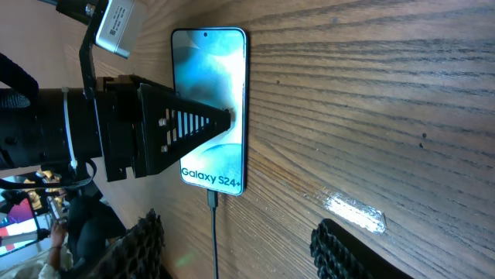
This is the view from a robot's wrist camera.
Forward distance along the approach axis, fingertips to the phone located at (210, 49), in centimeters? 16.4 cm from the fingertips.
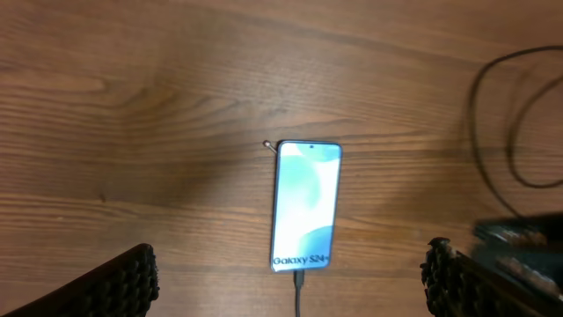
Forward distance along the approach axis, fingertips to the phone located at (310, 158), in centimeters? 22.2 cm from the fingertips.
